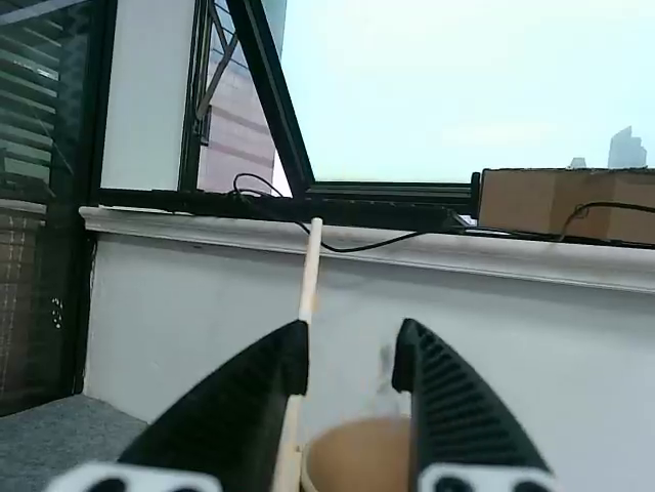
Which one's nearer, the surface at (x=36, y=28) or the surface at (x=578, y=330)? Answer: The surface at (x=578, y=330)
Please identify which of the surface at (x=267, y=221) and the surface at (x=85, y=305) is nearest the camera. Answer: The surface at (x=267, y=221)
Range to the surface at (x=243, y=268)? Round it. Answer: 20 inches
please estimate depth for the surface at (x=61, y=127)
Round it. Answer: 24 inches
